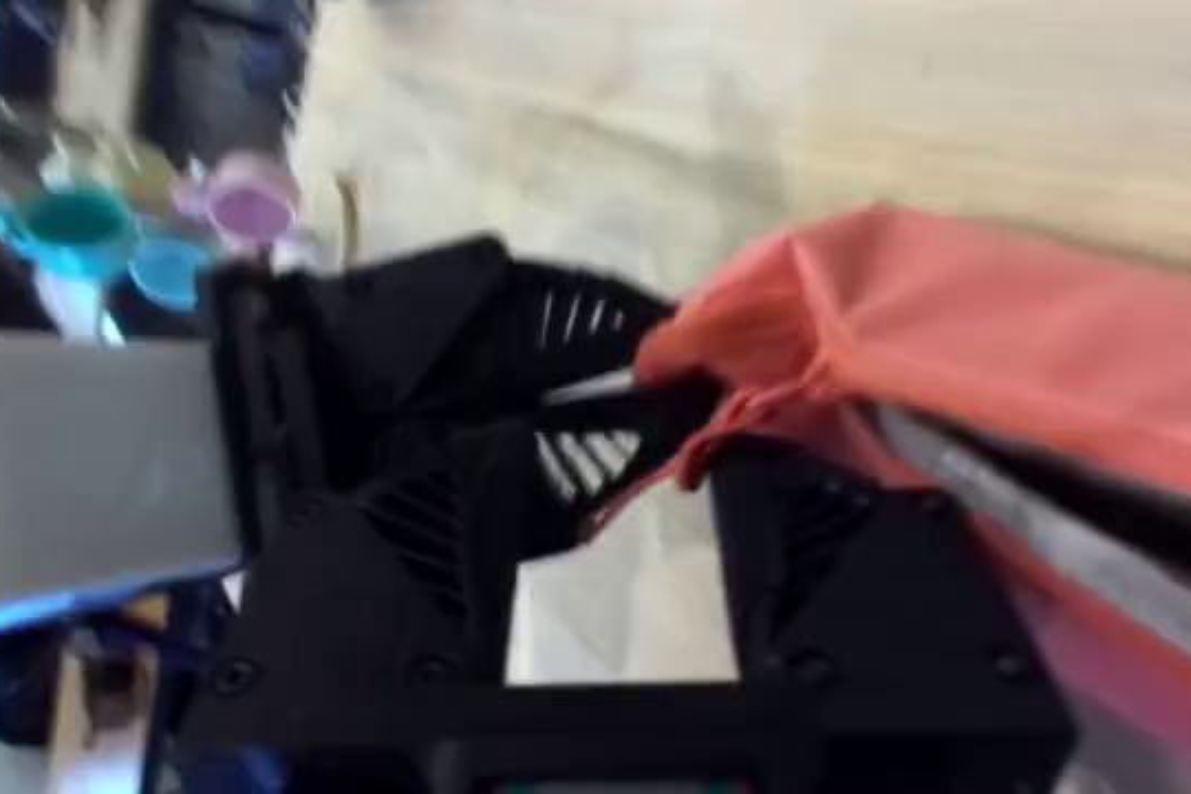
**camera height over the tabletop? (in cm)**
approximately 23.8 cm

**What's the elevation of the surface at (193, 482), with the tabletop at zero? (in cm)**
approximately 18.7 cm

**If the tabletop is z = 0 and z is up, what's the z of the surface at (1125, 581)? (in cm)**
approximately 8.5 cm

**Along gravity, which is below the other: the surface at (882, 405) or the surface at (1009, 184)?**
the surface at (1009, 184)

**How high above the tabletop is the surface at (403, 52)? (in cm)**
approximately 0.0 cm

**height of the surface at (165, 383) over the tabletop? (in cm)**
approximately 19.2 cm

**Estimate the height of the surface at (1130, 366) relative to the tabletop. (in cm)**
approximately 6.0 cm

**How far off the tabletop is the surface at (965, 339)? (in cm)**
approximately 7.0 cm

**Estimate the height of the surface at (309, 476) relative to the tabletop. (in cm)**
approximately 16.4 cm

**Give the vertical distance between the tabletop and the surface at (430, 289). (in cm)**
approximately 13.5 cm

